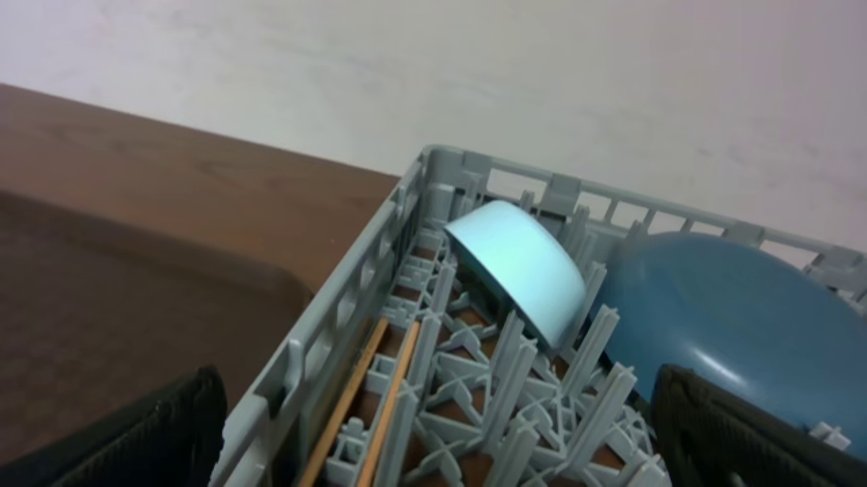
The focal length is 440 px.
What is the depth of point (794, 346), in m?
0.27
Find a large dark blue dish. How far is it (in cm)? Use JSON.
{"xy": [726, 315], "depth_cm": 28.5}
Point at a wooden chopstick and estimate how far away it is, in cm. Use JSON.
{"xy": [332, 428], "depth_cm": 24.8}
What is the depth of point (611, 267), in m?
0.35
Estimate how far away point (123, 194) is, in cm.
44.9
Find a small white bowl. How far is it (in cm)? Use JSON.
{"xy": [507, 248], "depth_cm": 28.0}
